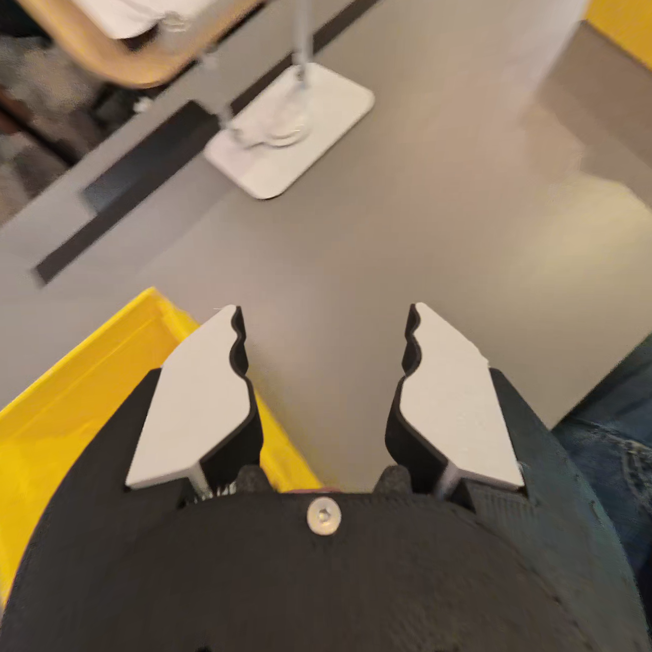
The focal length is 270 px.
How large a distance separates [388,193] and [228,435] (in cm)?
35.8

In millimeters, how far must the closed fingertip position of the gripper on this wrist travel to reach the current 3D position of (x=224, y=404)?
80

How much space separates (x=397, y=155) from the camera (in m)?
0.36

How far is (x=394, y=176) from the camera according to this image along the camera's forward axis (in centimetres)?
35.3

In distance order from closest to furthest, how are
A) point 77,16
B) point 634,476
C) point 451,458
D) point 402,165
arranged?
point 451,458 → point 77,16 → point 634,476 → point 402,165

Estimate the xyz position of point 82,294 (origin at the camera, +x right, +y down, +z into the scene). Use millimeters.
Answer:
(-357, -47, 401)

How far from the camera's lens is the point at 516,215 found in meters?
0.31

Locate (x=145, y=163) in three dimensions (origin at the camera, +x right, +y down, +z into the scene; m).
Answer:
(-0.298, -0.268, 0.452)

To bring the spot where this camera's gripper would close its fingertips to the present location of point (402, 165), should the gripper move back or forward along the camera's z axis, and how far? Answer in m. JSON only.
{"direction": "forward", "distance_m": 0.211}

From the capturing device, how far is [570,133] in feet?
1.05

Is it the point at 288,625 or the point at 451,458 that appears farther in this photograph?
the point at 451,458

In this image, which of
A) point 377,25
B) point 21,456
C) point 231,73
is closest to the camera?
point 21,456

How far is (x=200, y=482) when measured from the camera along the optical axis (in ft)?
0.20

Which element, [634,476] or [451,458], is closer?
[451,458]

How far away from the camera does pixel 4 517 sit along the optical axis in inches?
8.80

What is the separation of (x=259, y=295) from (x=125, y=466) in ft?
0.96

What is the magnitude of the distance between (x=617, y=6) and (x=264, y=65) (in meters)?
0.47

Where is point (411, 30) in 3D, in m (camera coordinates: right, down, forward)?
(0.130, -0.452, 0.418)

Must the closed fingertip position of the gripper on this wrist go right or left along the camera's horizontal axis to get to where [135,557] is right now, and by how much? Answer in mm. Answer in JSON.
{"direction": "left", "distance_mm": 31}

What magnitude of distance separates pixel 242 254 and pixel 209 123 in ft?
0.86

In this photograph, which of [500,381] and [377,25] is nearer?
[500,381]

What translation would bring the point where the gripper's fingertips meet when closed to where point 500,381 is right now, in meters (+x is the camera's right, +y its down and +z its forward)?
(0.052, 0.027, -0.061)

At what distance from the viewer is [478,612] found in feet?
0.13

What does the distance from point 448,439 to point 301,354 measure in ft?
0.83

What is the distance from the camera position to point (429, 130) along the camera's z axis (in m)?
0.36

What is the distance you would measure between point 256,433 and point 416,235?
0.31 metres

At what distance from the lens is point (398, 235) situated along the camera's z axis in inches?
12.94
